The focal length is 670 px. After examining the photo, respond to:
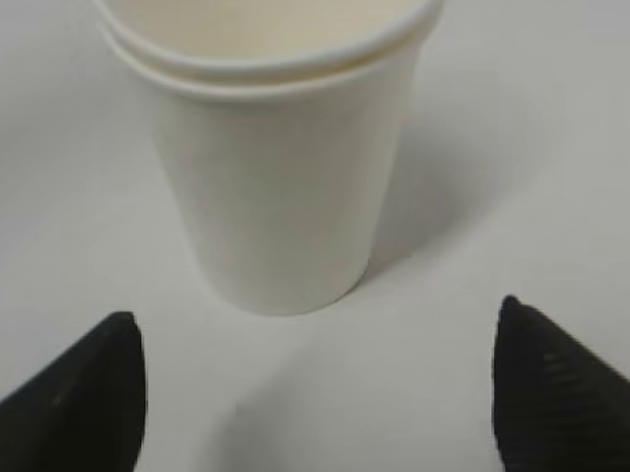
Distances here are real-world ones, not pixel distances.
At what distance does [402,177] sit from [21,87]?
5.64 inches

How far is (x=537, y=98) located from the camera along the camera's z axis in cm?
24.1

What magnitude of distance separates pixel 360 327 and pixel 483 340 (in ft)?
0.104

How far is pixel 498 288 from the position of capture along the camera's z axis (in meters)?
0.183

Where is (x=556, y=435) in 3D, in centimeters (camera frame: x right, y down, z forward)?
(3.4, 2.8, 9.6)

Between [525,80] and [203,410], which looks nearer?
[203,410]

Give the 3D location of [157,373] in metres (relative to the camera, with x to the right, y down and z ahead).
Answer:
(-0.039, 0.034, 0.167)

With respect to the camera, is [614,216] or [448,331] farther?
[614,216]

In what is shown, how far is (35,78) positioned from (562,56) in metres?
0.200

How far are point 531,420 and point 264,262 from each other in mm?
79

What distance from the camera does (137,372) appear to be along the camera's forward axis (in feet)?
0.376

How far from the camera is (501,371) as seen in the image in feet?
0.383

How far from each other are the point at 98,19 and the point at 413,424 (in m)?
0.210

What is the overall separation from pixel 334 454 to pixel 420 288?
0.052 meters

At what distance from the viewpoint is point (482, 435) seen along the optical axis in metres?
0.156

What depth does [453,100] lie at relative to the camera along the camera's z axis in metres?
0.240

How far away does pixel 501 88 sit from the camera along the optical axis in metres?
0.245

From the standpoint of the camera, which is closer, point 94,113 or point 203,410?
point 203,410

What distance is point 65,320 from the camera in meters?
0.178

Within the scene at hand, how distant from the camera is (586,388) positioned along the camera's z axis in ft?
0.294

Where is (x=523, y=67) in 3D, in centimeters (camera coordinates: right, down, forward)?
(7.9, -6.4, 25.3)

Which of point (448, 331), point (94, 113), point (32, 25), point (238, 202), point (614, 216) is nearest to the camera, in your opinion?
point (238, 202)

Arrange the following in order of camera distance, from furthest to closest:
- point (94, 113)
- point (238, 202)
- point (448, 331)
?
1. point (94, 113)
2. point (448, 331)
3. point (238, 202)
